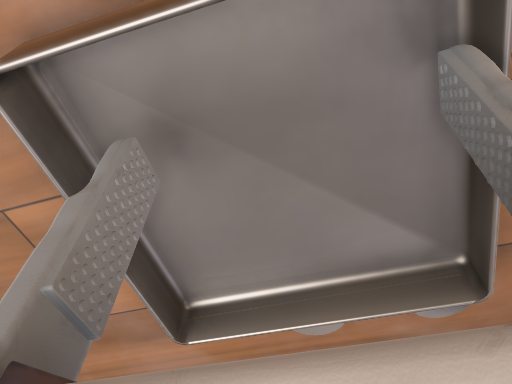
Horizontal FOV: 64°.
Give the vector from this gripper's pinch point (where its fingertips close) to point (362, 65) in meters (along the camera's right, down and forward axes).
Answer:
(0.029, -0.022, 0.003)

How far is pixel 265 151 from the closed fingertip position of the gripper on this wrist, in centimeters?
2.8

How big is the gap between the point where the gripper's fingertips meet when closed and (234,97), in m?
0.024

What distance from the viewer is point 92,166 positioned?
0.176m

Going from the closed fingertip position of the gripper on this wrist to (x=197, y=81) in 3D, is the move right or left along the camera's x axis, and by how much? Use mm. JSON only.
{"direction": "left", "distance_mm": 31}

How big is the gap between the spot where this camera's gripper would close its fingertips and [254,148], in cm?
2.8

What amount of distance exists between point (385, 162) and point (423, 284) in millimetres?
72

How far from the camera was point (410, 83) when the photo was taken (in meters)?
0.150

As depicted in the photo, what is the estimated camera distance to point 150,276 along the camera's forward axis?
20.6 centimetres

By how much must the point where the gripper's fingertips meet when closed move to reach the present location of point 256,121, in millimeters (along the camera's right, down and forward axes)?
(-9, -4, 18)

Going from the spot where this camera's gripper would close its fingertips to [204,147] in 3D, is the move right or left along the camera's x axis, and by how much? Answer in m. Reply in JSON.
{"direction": "left", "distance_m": 0.031}

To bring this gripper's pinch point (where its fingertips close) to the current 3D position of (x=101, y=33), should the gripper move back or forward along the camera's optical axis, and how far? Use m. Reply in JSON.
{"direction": "back", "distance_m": 0.025}

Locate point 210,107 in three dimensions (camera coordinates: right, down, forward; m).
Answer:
(-0.018, -0.033, 0.159)

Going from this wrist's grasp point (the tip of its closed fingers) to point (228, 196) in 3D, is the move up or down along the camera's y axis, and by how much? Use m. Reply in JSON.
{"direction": "down", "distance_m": 0.026}

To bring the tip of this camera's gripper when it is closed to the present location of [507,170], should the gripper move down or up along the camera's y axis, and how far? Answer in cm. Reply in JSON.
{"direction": "down", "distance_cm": 1.9}

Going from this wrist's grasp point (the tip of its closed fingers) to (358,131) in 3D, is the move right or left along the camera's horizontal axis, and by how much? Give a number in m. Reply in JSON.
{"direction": "right", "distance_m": 0.032}

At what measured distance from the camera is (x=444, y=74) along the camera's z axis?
12.4 centimetres

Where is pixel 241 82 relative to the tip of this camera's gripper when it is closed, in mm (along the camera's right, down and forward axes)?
(-15, -17, 8)

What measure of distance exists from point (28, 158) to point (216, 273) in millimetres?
106

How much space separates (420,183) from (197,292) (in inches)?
5.15
